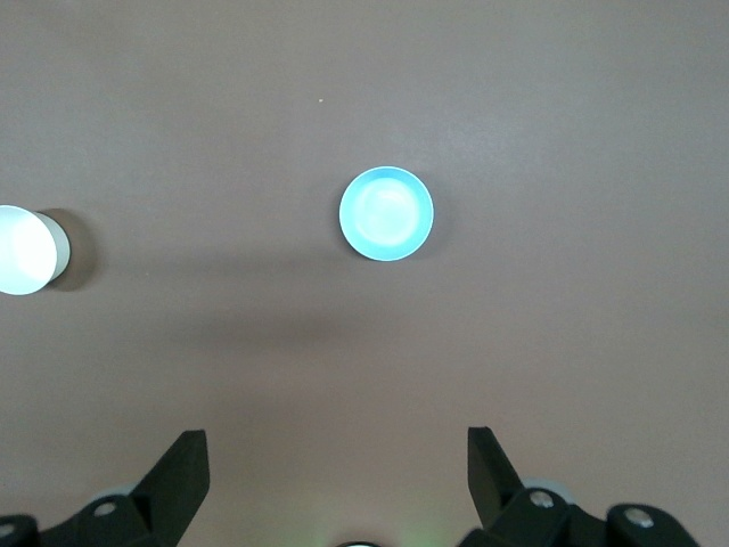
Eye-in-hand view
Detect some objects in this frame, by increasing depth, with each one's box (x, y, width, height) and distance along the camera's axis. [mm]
- white cup: [0, 205, 71, 90], 583 mm
- light blue bowl: [339, 166, 95, 95], 597 mm

